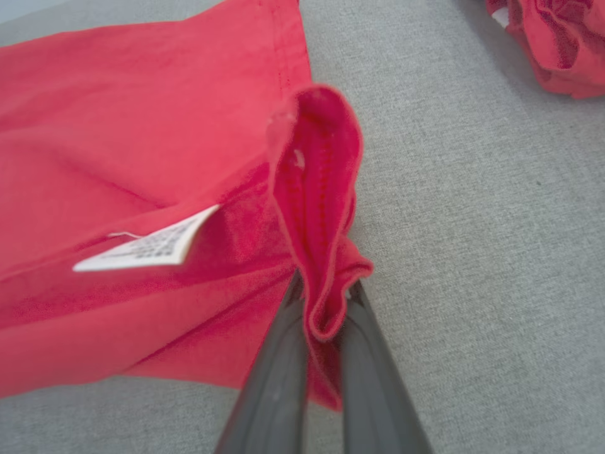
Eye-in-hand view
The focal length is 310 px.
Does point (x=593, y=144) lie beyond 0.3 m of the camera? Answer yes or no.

no

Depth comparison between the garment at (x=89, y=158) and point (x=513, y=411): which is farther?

The farther one is the garment at (x=89, y=158).

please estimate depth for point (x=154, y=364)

Somewhere near 0.127 m.

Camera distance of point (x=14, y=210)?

Maybe 0.167 m.

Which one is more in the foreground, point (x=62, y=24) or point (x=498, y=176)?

That's point (x=498, y=176).

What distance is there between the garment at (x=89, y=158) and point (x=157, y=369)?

Approximately 0.116 m.

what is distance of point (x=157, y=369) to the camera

The depth is 0.128 m.

